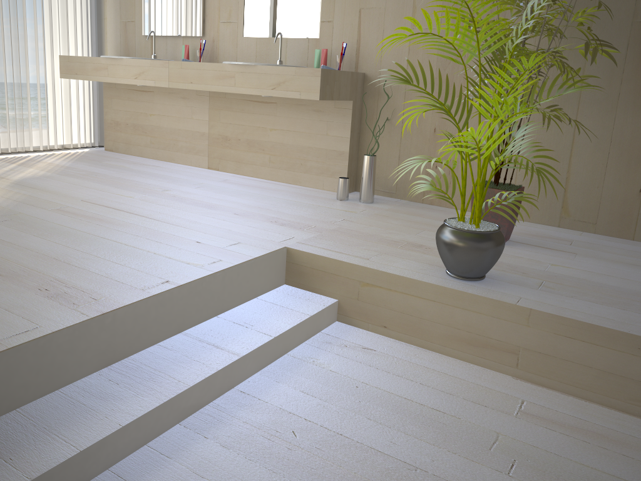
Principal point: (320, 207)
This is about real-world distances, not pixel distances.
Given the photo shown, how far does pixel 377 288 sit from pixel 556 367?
2.25 feet

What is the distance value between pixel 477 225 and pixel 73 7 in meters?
3.86

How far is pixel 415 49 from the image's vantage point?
3.34 meters

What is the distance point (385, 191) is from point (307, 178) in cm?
54

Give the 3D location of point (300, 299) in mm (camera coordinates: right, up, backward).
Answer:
(-81, -378, -2264)

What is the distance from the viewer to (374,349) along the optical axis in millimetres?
2079

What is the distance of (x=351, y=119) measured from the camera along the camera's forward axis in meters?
3.50

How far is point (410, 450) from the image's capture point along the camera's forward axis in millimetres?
1513

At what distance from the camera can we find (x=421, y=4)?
328 cm

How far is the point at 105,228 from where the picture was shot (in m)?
2.49

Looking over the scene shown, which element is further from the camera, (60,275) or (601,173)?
(601,173)

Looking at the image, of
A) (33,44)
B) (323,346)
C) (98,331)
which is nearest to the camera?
(98,331)

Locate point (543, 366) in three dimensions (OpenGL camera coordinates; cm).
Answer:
(76, -54, -188)

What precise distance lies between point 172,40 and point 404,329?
323 cm

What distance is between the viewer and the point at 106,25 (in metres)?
4.76

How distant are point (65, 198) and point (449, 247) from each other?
6.88ft

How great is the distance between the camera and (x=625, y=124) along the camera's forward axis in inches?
111

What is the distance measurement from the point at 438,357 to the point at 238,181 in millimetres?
2132

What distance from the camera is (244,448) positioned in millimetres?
1477

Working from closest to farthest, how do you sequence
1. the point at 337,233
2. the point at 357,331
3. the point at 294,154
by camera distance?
the point at 357,331, the point at 337,233, the point at 294,154

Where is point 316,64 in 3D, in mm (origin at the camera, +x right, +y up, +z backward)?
(-27, 934, -3621)

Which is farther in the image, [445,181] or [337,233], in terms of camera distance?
[337,233]

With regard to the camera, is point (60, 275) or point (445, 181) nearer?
point (60, 275)
